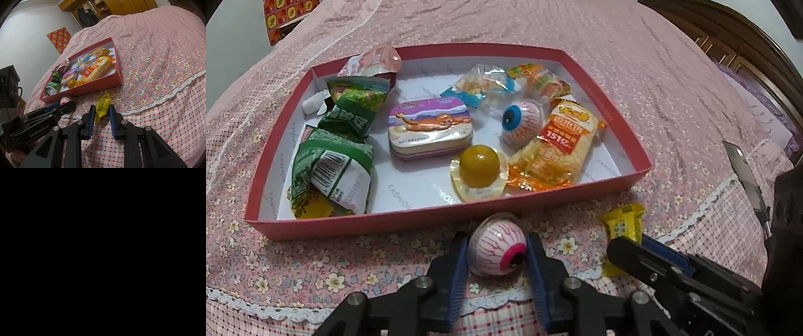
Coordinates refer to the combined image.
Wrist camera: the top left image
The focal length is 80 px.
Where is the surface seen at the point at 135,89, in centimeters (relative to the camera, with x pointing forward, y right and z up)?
(11.4, 4.9, -0.5)

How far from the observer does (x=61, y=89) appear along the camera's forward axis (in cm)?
22.4

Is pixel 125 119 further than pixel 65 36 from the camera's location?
No

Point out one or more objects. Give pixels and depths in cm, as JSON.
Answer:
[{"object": "tray", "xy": [117, 72], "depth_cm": 12.1}, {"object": "yellow packet", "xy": [103, 105], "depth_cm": 11.2}]

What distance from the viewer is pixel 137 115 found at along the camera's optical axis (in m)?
0.09

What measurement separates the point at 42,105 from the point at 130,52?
33.9 cm

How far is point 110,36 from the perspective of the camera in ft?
1.45

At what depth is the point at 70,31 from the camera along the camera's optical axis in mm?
2015

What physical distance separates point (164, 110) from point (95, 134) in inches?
3.92

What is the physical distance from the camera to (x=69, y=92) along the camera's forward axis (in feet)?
0.50

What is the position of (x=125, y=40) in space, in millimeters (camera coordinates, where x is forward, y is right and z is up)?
(224, 73, 150)

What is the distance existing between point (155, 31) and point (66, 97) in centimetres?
44.7

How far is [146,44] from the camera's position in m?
0.17

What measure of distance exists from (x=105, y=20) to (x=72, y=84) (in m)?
0.98

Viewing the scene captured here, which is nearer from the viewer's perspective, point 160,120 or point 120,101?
point 160,120

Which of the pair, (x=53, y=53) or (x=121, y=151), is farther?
(x=53, y=53)

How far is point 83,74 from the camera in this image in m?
0.17

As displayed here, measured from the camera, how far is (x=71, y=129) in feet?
0.21
